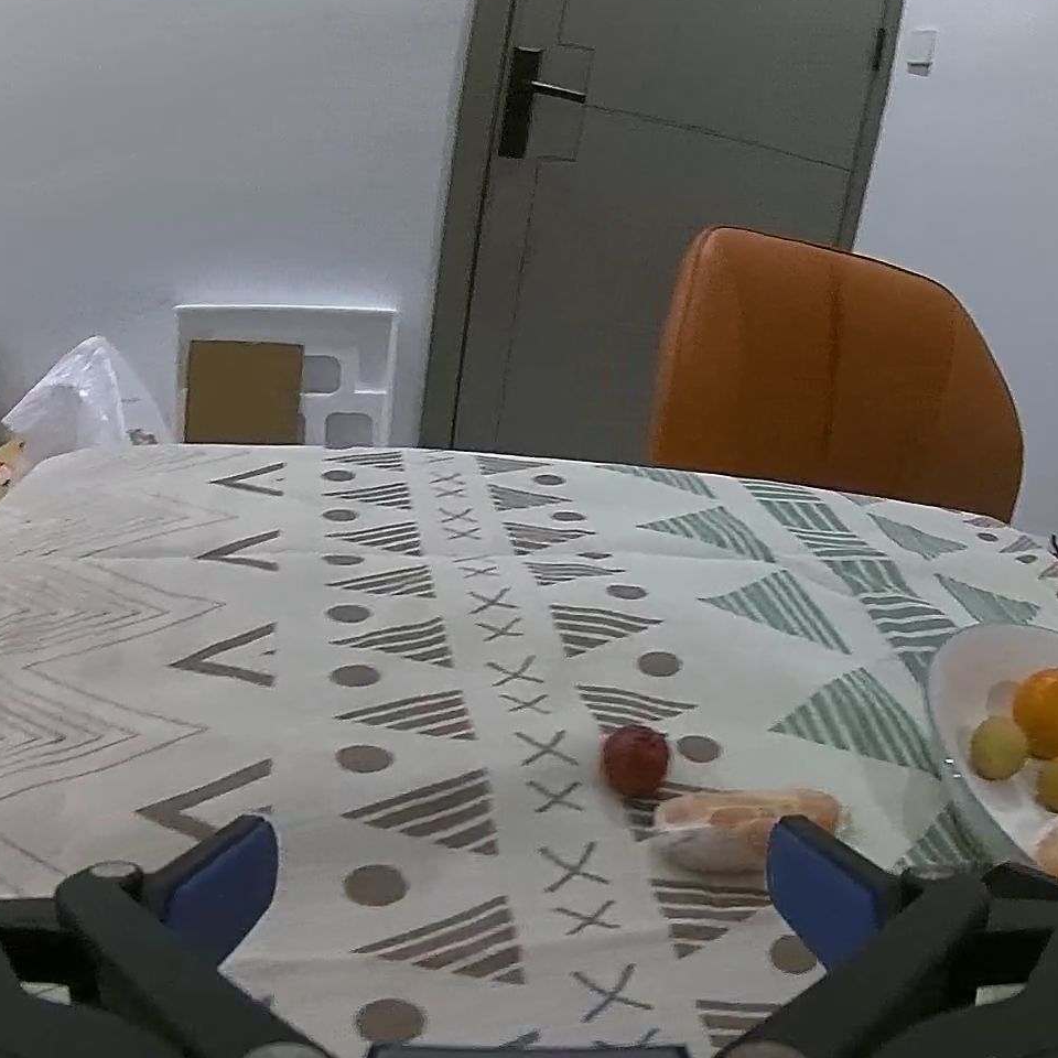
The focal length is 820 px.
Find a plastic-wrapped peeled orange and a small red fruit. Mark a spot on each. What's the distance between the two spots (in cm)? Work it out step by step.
Plastic-wrapped peeled orange: at (743, 830), depth ≈ 24.8 cm
Small red fruit: at (636, 756), depth ≈ 27.3 cm
Gap across the image ≈ 3.8 cm
Depth gap = 27.3 - 24.8 = 2.5 cm
Distance = √(gap across the image² + depth gap²) = √(3.8² + 2.5²) = 4.5 cm
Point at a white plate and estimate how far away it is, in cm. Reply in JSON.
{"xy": [962, 667], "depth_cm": 32.6}
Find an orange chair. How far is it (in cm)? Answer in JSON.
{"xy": [832, 368], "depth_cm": 79.1}
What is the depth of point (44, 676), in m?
0.280
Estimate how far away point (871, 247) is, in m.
1.520
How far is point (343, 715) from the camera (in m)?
0.286
